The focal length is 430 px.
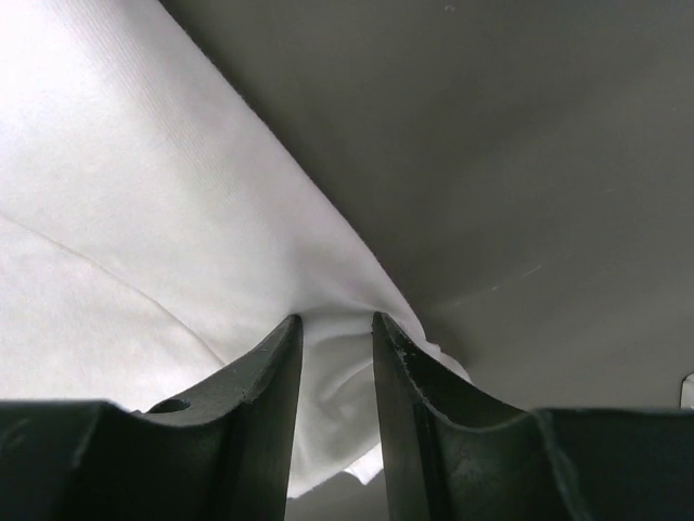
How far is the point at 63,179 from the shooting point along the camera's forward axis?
112 millimetres

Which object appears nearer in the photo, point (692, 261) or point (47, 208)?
point (47, 208)

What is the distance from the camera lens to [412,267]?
5.56 inches

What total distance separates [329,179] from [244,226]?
27 millimetres

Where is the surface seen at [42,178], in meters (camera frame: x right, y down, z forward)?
(-0.081, -0.023, 0.112)

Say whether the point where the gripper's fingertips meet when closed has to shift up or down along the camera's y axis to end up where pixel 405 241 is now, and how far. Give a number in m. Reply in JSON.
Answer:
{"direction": "up", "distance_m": 0.027}

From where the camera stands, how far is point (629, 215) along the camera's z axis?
136 mm

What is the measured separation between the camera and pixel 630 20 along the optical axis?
4.04 inches

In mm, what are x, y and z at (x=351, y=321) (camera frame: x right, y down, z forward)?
(2, 20, 147)

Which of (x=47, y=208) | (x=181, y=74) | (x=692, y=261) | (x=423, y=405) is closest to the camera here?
(x=423, y=405)

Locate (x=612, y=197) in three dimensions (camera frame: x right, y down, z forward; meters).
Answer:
(0.083, -0.021, 0.132)

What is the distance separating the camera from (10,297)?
0.451 ft

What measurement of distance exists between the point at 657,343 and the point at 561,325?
0.050 m

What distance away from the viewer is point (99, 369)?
0.161 m

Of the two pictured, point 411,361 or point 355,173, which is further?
point 355,173

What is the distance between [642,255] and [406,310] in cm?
8.5

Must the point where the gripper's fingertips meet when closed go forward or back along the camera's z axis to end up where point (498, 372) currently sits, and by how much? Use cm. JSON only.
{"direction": "forward", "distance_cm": 2.9}

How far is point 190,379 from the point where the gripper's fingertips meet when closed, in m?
0.066

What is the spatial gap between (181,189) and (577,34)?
108 millimetres

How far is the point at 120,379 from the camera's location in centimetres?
16.5

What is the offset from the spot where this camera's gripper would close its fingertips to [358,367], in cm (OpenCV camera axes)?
(0.8, 1.8, 1.0)

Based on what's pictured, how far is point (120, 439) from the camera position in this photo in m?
0.034

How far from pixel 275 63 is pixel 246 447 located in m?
0.085

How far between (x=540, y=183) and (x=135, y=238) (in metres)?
0.122

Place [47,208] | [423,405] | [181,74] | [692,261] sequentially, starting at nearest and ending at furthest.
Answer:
[423,405] < [181,74] < [47,208] < [692,261]

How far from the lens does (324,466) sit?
0.169 m

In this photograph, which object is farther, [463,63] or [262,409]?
[463,63]
